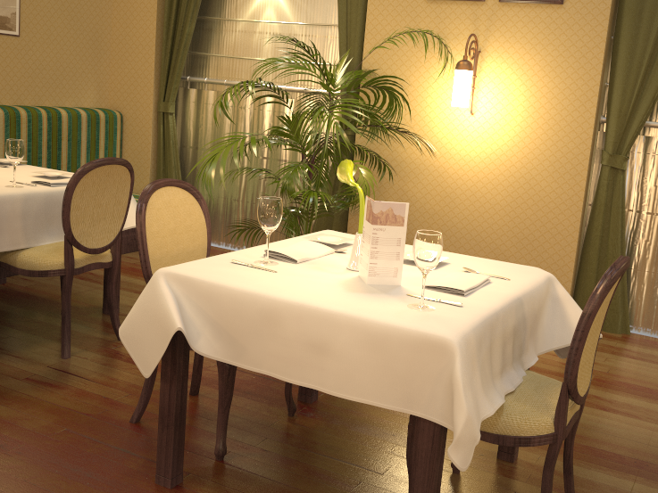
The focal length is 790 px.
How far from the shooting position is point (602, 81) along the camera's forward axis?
483 centimetres

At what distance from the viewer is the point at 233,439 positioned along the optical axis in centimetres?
310

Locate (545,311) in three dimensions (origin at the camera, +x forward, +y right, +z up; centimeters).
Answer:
(290, 80, -24)

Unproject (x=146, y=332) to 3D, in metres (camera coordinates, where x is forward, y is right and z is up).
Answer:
(2.51, -0.57, -0.27)

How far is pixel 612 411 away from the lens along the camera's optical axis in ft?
12.0

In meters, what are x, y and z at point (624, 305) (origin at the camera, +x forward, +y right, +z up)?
(4.95, 1.88, -0.37)

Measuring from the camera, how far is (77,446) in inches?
116

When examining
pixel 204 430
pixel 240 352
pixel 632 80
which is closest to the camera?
pixel 240 352

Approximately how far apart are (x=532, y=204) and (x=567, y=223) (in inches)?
10.0

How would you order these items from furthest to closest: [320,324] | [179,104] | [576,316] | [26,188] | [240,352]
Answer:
[179,104], [26,188], [576,316], [240,352], [320,324]

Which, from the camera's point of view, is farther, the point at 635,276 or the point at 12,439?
the point at 635,276

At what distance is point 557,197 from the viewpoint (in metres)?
5.00

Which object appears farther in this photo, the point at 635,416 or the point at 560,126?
the point at 560,126

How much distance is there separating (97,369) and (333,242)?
4.48 ft

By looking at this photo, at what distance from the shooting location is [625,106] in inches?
187

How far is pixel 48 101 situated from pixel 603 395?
460 cm

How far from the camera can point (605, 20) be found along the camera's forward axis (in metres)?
4.71

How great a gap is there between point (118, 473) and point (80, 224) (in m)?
1.39

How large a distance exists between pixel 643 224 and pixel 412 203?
153 cm

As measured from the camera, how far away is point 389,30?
17.7 feet

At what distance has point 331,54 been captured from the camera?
19.4 ft

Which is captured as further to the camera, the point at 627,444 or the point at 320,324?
the point at 627,444

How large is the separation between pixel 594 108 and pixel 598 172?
0.45 m
